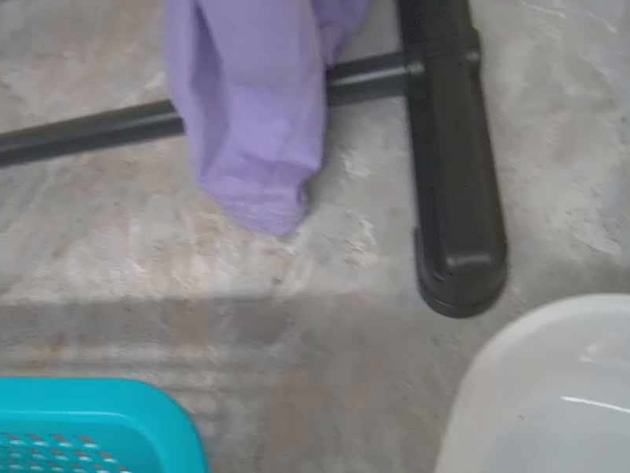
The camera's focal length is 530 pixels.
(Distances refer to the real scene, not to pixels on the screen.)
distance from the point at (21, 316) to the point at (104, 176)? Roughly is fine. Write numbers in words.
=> Ten centimetres
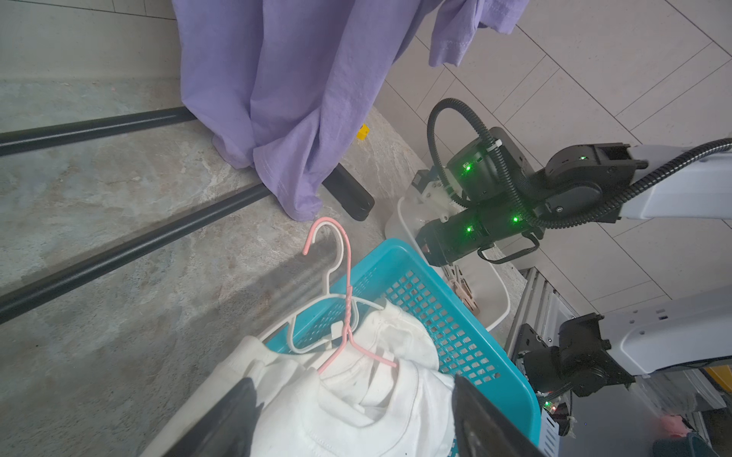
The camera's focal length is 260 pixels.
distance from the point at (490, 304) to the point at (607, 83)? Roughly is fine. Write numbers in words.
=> Forty-six centimetres
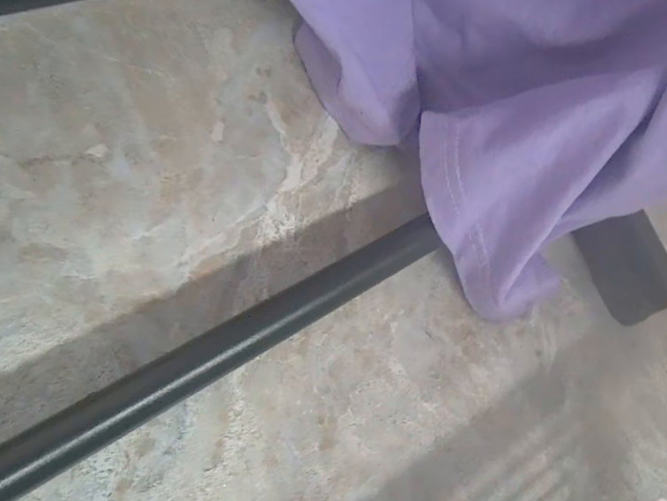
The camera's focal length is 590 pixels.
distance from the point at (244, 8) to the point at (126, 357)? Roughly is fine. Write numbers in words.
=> Eighteen centimetres
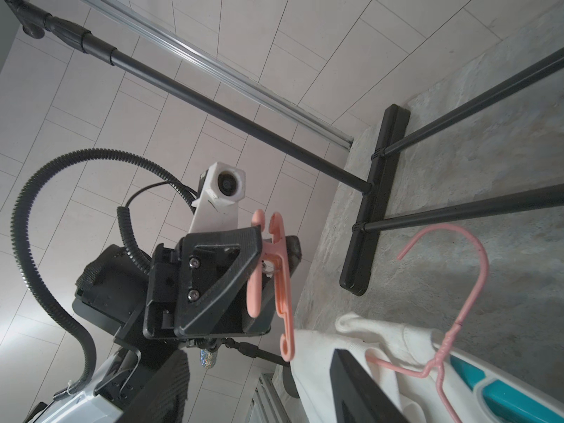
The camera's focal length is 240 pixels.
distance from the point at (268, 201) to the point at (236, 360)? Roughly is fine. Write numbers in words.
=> Forty-five centimetres
